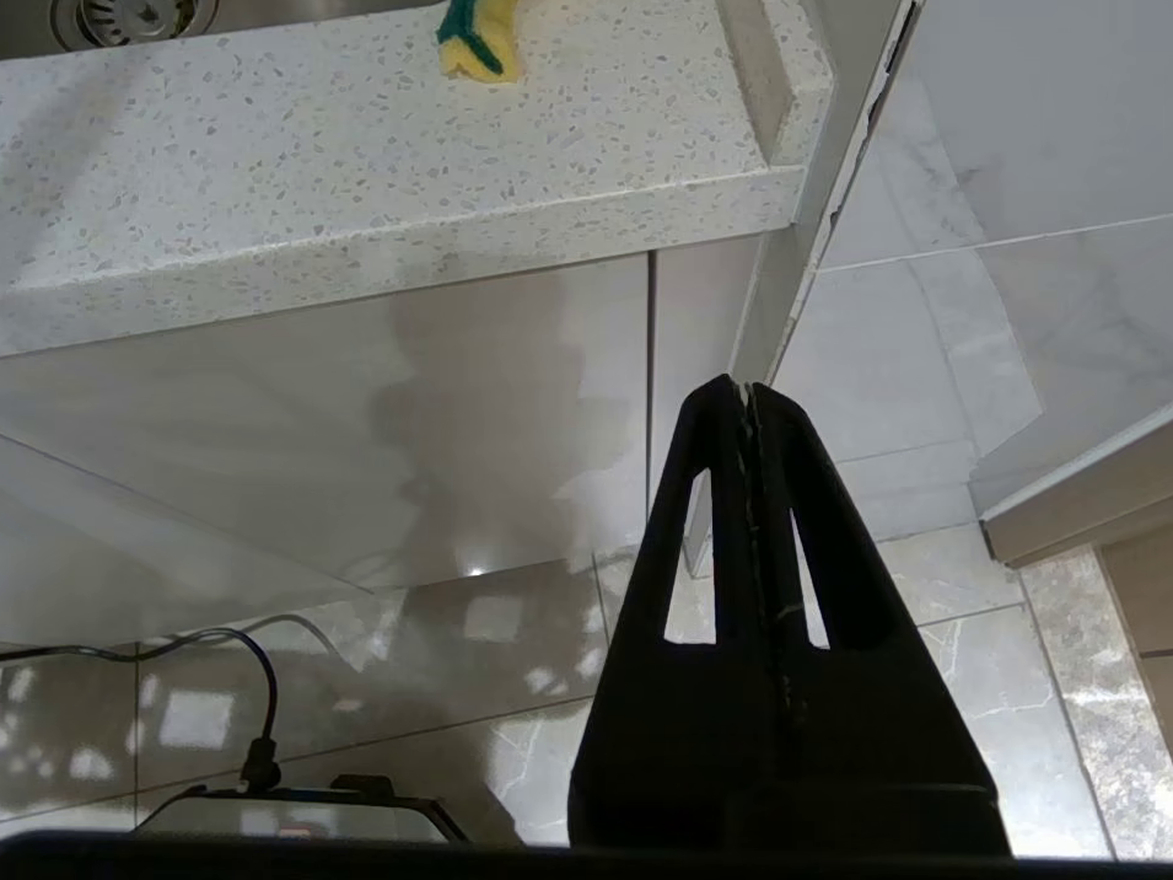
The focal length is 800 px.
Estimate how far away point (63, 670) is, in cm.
101.6
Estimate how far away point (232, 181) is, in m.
0.285
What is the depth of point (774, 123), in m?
0.284
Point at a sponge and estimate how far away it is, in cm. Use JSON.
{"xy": [475, 39], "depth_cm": 28.7}
